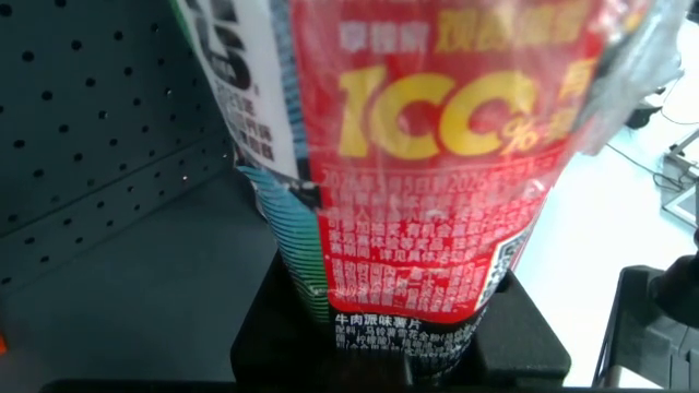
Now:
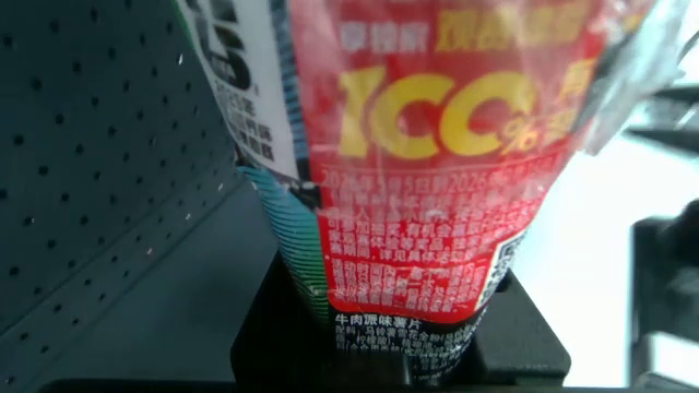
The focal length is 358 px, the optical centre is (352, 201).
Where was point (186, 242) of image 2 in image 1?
[219, 176]
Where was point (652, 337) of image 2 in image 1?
[619, 368]
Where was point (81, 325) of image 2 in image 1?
[114, 223]
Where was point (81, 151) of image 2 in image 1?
[162, 60]
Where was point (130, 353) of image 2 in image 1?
[153, 259]
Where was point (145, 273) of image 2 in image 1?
[178, 193]
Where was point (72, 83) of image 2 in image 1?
out of view
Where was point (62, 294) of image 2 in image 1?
[109, 188]
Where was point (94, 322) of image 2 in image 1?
[124, 224]
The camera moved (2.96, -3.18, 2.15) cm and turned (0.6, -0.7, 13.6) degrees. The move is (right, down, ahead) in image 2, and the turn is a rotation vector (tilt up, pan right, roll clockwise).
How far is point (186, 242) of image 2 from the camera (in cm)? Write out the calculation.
In image 1: (219, 176)
Lens distortion: small
With the camera's turn undone = (219, 176) rotated by (-0.6, 0.7, -13.6) degrees = (222, 211)
Parallax in x = 222 − 186 = 36 px
Pixels from centre = 222 − 352 = -130 px
Depth = (focal length × move right − pixels from centre × move ahead) / parallax = (358 × 2.96 − (-130) × 2.15) / 36 = (1059.68 − (-279.5)) / 36 = 1339.18 / 36 = 37.2 cm
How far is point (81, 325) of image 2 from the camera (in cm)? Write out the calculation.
In image 1: (114, 223)
Lens distortion: small
With the camera's turn undone = (114, 223) rotated by (-0.6, 0.7, -13.6) degrees = (132, 281)
Parallax in x = 132 − 81 = 51 px
Pixels from centre = 132 − 352 = -220 px
Depth = (focal length × move right − pixels from centre × move ahead) / parallax = (358 × 2.96 − (-220) × 2.15) / 51 = (1059.68 − (-473)) / 51 = 1532.68 / 51 = 30.1 cm
